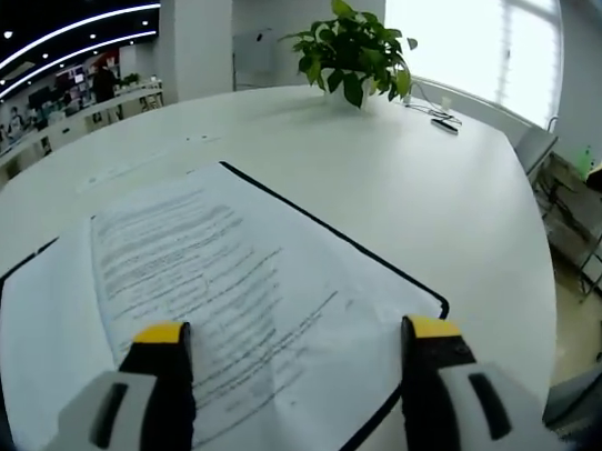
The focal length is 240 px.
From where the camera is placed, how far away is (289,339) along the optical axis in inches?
4.60

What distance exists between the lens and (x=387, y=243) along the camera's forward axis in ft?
0.65

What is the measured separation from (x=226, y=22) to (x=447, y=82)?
2441mm

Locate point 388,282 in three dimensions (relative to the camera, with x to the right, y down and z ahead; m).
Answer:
(0.059, 0.039, 0.148)

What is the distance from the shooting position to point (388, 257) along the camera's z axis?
0.610 ft

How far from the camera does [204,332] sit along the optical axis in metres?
0.12

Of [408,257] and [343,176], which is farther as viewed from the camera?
[343,176]

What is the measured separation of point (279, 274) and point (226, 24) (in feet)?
9.86

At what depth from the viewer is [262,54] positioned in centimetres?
243.9

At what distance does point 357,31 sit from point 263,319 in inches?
28.69

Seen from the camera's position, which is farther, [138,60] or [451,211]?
[138,60]

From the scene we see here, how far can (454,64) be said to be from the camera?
1329 millimetres

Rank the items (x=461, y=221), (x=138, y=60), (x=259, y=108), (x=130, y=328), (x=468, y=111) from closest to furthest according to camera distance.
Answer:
(x=130, y=328) → (x=461, y=221) → (x=259, y=108) → (x=468, y=111) → (x=138, y=60)

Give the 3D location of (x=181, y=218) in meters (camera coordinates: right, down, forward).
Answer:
(-0.109, -0.006, 0.194)

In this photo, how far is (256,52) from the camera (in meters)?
2.48

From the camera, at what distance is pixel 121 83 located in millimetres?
3059

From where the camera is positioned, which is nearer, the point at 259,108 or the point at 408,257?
the point at 408,257

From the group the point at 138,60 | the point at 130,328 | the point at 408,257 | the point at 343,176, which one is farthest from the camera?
the point at 138,60

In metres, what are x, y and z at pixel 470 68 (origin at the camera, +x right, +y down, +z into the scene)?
(1.460, -1.308, 1.244)

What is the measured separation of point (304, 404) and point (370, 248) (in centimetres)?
13.7

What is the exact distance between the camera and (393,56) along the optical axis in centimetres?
50.7

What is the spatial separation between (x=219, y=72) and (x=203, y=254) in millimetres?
2858

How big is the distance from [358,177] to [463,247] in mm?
158
